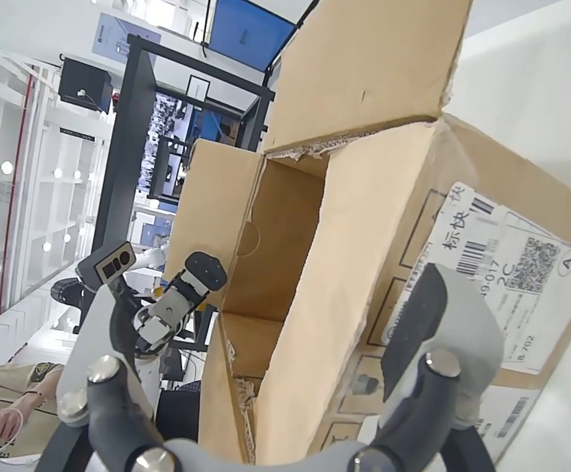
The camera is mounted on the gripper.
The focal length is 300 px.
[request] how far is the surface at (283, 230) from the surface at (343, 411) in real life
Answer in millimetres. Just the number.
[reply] 293
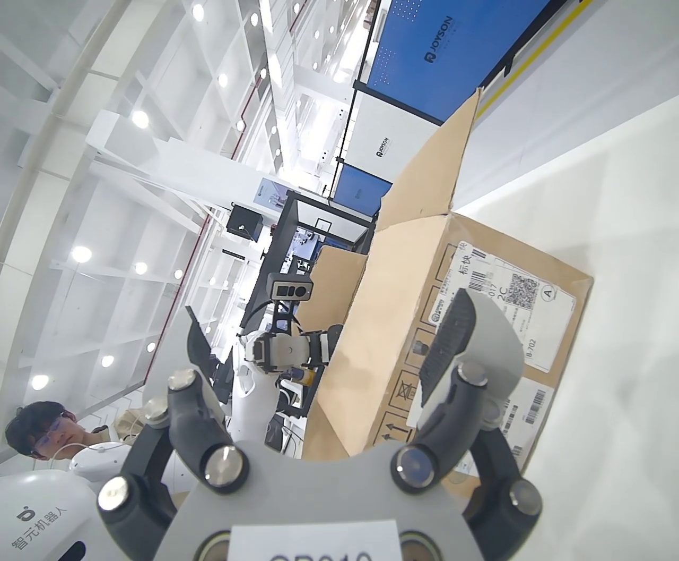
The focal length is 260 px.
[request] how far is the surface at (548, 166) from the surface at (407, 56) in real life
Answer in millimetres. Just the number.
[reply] 2456
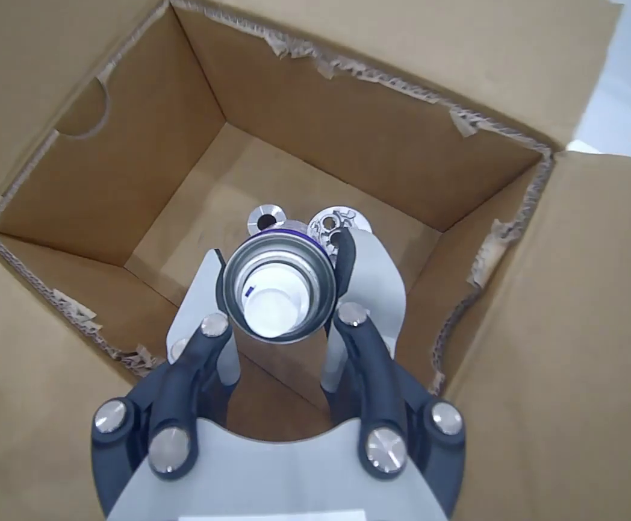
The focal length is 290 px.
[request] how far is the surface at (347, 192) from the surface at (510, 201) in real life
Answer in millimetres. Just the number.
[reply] 174
